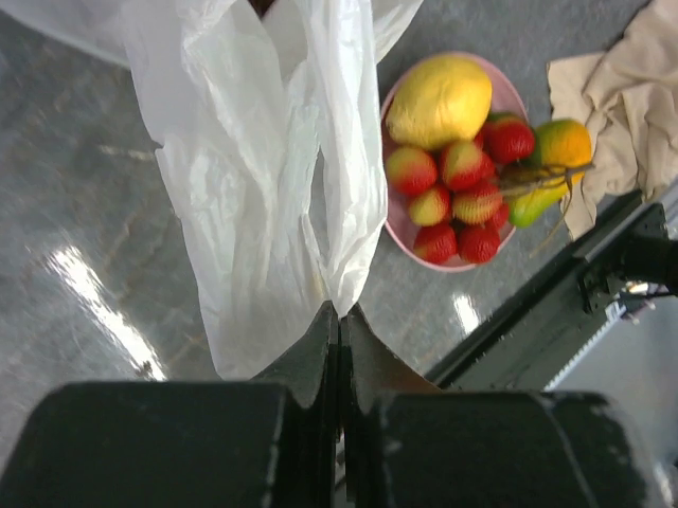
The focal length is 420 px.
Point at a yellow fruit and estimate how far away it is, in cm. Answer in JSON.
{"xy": [443, 97], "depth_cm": 31.2}
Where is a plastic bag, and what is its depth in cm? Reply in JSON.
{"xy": [244, 97], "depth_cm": 17.4}
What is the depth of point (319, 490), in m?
0.07
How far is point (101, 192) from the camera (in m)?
0.28
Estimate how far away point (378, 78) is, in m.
0.36
